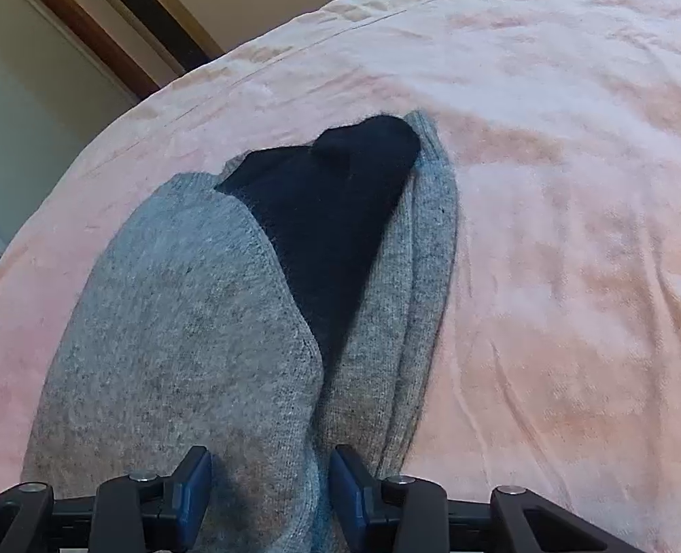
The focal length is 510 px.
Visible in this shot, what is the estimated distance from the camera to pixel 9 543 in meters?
0.058

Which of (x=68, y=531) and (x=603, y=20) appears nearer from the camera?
(x=68, y=531)

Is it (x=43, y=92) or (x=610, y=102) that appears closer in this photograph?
(x=610, y=102)

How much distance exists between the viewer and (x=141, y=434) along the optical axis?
160 millimetres

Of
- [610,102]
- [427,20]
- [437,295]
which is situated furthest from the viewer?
[427,20]

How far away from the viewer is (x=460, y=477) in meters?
0.137

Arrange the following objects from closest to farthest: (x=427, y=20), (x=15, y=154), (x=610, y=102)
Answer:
(x=610, y=102), (x=427, y=20), (x=15, y=154)

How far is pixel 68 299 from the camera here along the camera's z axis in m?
0.385

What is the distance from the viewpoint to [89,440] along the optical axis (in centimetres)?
17.2

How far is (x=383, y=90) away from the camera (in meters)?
0.322

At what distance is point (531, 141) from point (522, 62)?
0.082 meters

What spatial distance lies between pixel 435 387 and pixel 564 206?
0.088 m

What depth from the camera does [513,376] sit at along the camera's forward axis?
0.492ft

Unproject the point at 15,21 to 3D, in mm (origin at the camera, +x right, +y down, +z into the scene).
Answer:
(-865, -761, 1075)

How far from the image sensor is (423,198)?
212 mm

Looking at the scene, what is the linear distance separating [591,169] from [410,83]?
15.6 cm

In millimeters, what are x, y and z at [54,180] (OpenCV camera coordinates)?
(-698, -260, 1104)

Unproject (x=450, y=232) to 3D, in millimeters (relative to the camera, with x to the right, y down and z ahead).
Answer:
(45, -19, 202)

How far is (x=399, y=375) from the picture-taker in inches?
5.93

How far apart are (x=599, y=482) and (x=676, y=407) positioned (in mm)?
31

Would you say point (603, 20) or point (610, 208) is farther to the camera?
point (603, 20)

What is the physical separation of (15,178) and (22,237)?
50.8cm

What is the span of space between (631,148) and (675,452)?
127mm
